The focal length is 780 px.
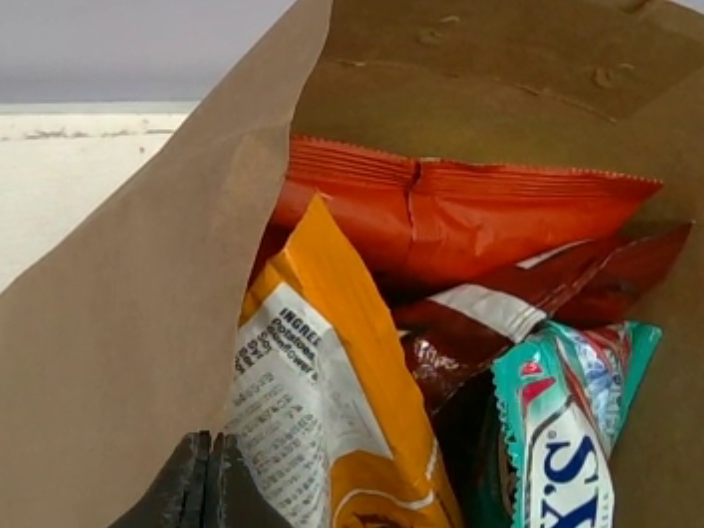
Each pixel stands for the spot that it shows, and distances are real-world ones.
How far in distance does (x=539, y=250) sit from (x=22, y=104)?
1.161ft

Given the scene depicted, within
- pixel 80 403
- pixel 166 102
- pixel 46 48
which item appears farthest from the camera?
pixel 166 102

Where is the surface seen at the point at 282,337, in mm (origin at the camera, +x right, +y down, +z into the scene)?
(-15, 15, 159)

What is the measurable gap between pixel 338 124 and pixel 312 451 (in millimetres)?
132

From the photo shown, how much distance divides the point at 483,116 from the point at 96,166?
275 millimetres

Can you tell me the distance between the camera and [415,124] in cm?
27.7

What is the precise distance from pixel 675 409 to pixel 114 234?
0.210 metres

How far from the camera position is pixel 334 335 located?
0.543ft

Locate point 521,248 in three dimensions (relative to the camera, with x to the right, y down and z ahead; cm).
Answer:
(5.7, -0.5, 27.7)

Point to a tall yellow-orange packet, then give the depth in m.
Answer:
(355, 431), 0.180 m

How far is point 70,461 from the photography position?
19.6cm

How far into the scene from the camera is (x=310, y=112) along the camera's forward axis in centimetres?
25.5

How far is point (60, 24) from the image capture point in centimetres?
43.1

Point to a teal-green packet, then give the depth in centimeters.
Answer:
[565,451], 21.6 centimeters

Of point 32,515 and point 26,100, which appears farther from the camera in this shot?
point 26,100

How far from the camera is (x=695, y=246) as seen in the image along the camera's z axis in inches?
11.83

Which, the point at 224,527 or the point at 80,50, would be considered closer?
the point at 224,527

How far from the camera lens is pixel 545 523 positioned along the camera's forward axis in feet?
0.703

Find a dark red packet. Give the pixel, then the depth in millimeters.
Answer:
(545, 299), 263 millimeters

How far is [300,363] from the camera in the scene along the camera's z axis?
0.161 meters
